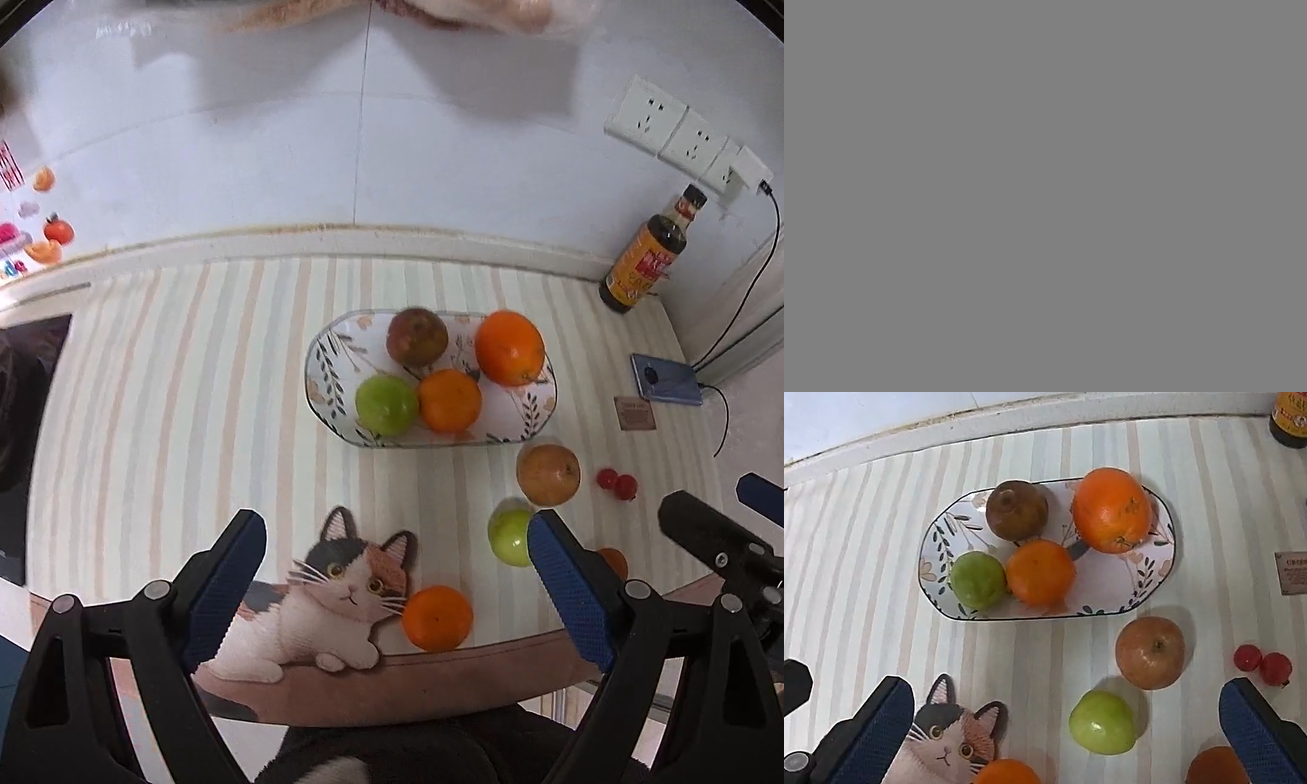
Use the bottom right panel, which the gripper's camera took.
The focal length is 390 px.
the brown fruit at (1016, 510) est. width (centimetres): 6
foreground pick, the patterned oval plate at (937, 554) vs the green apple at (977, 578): green apple
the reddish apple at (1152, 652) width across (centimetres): 6
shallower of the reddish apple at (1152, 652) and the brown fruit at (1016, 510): reddish apple
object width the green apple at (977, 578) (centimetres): 5
